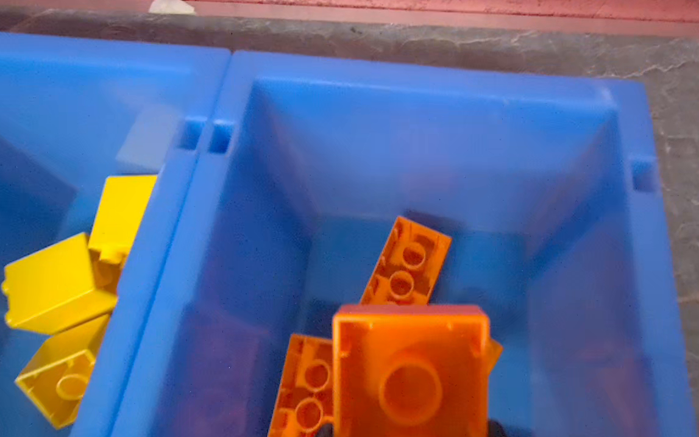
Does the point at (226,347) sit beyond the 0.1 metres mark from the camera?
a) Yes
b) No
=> a
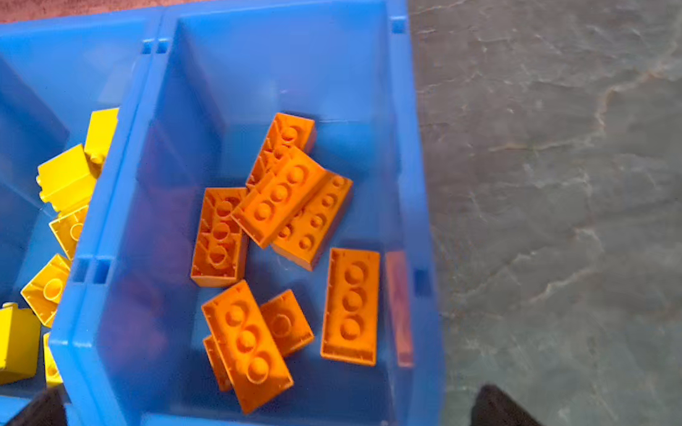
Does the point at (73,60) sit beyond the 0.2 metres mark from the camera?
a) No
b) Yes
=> b
